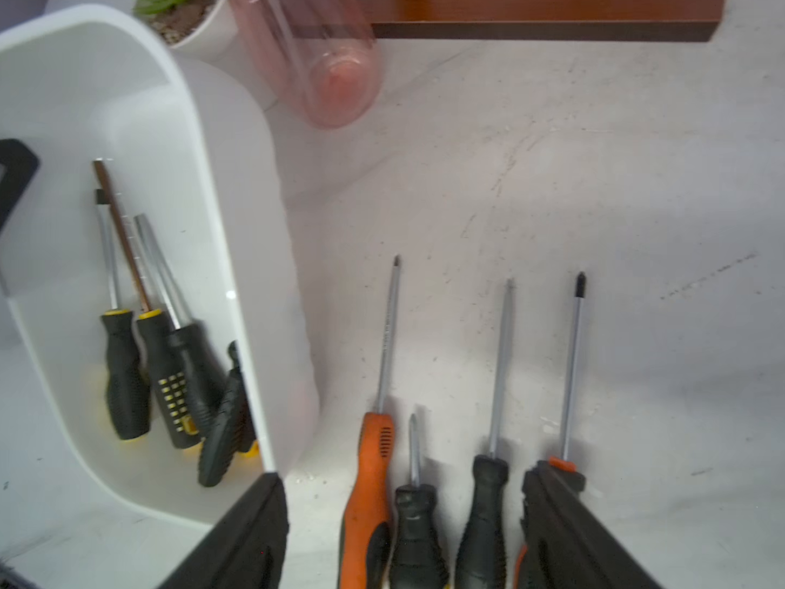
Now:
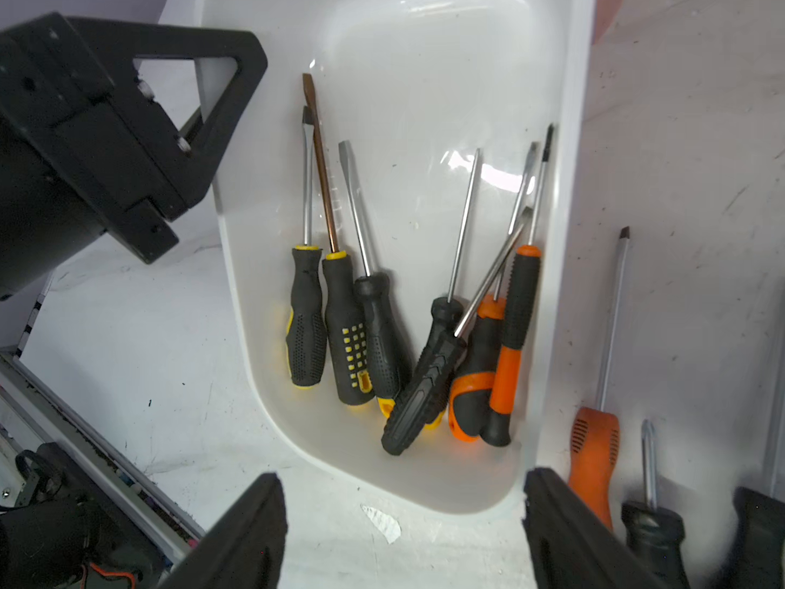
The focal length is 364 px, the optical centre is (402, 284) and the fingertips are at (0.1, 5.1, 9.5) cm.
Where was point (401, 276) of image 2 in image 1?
[210, 324]
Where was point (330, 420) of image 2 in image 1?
[161, 467]
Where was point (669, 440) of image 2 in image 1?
[434, 427]
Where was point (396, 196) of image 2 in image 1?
[191, 256]
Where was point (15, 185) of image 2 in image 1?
out of view
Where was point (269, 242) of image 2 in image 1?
[81, 312]
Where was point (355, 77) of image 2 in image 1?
[136, 161]
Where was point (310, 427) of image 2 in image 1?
[138, 477]
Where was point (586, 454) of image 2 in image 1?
[361, 452]
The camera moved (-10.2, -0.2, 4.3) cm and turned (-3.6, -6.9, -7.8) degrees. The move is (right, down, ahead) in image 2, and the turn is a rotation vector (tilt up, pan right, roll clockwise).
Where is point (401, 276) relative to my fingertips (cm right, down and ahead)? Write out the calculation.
Same point in image 1: (210, 324)
Lens distortion: small
Without the rotation = (210, 324) rotated by (3.6, 6.9, 7.8) degrees = (261, 277)
Parallax in x = 261 - 401 = -140 px
Pixels from centre = 261 - 402 = -141 px
Depth = (focal length · move right - pixels from centre · move ahead) / parallax = (364 · (-10.2) - (-141) · 4.3) / (-140) = (-3712.8 - (-606.3)) / (-140) = -3106.5 / (-140) = 22.2 cm
Right of the camera = (x - centre x) · depth / focal length = (401 - 402) · 22.2 / 364 = -0.1 cm
Down from the camera = (y - centre y) · depth / focal length = (276 - 284) · 22.2 / 364 = -0.5 cm
From the fingertips = (right, down, depth) - fingertips = (-0.1, -0.5, 22.2) - (0.1, 5.1, 9.5) = (-0.2, -5.6, 12.7) cm
If I closed now, would that point be between the fingertips? no
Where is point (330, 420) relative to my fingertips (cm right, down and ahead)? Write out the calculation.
Same point in image 1: (161, 467)
Lens distortion: small
Without the rotation = (161, 467) rotated by (3.6, 6.9, 7.8) degrees = (206, 400)
Parallax in x = 206 - 330 = -124 px
Pixels from centre = 206 - 402 = -196 px
Depth = (focal length · move right - pixels from centre · move ahead) / parallax = (364 · (-10.2) - (-196) · 4.3) / (-124) = (-3712.8 - (-842.8)) / (-124) = -2870 / (-124) = 23.1 cm
Right of the camera ≈ -4.5 cm
Down from the camera ≈ 8.0 cm
From the fingertips = (right, down, depth) - fingertips = (-4.5, 8.0, 23.1) - (0.1, 5.1, 9.5) = (-4.6, 2.9, 13.6) cm
If I closed now, would that point be between the fingertips? no
